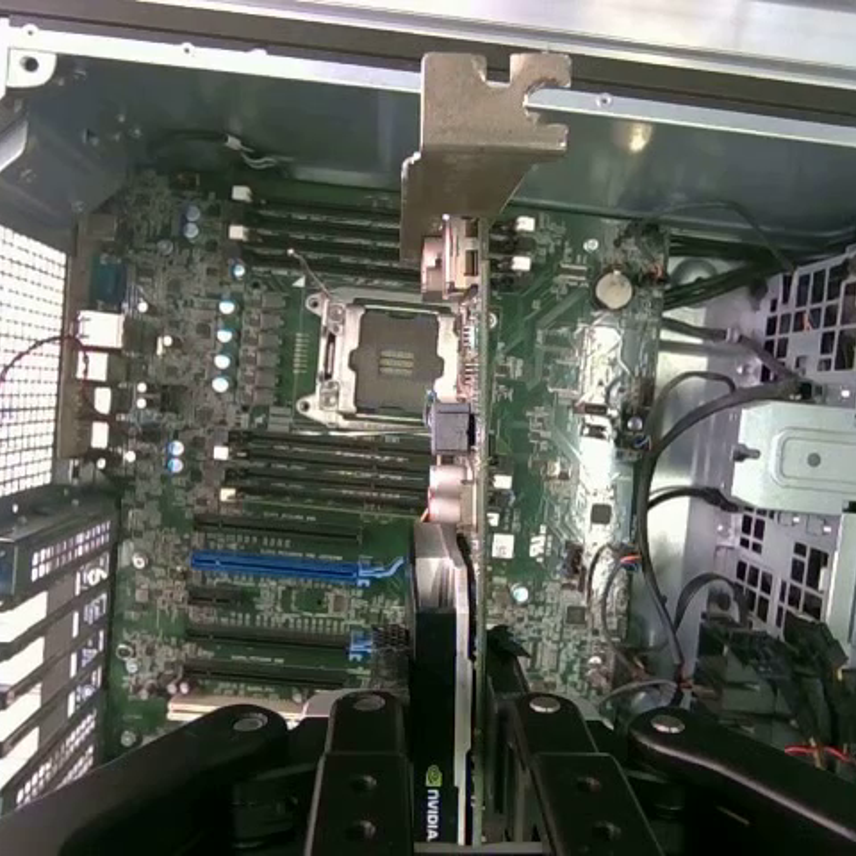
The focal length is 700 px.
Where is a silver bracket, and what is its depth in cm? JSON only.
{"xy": [808, 459], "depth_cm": 31.2}
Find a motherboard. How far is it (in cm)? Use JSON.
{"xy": [273, 366], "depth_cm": 37.7}
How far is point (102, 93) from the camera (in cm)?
26.7
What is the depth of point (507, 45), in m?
0.228
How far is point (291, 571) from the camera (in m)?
0.384
